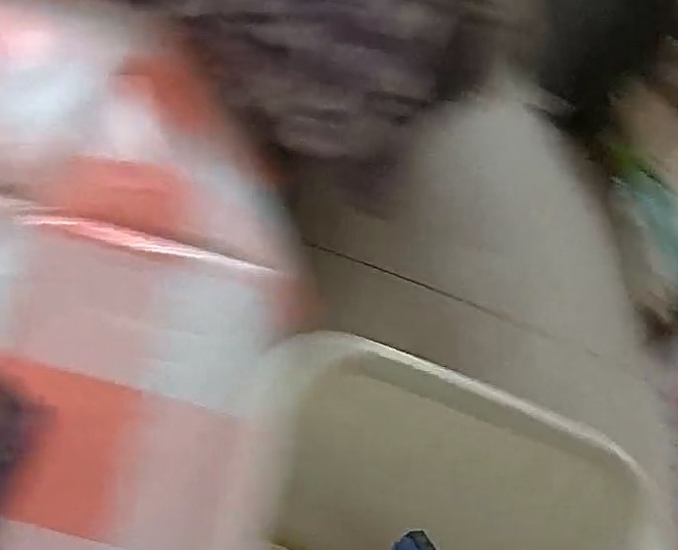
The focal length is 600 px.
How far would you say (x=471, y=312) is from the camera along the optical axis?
69.2 cm

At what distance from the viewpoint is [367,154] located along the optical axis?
452 millimetres

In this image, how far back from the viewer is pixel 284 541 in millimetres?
389

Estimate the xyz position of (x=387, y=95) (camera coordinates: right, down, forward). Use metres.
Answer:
(0.039, -0.130, 0.426)

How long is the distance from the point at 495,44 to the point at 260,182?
1.052 feet

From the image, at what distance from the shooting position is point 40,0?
0.33m

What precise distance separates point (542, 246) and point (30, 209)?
761 millimetres

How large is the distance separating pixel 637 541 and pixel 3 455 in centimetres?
29.6

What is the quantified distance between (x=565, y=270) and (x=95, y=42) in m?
0.72

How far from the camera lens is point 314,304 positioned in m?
0.59

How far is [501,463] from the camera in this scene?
279 millimetres

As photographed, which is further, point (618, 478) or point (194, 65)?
point (194, 65)

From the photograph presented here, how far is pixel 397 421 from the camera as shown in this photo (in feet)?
0.86

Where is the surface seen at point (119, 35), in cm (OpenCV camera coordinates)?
(-12.3, -15.1, 33.0)

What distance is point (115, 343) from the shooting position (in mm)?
197

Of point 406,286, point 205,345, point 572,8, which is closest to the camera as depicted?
point 205,345

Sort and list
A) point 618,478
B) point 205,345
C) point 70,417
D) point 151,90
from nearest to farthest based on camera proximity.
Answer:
point 70,417 → point 205,345 → point 618,478 → point 151,90

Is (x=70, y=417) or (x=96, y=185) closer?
(x=70, y=417)

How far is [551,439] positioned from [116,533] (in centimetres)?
19.9

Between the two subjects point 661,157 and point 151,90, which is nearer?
point 151,90

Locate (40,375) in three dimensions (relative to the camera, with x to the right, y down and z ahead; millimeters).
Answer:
(-97, 31, 178)

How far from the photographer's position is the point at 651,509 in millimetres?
269

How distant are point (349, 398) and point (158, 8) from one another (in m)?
0.31
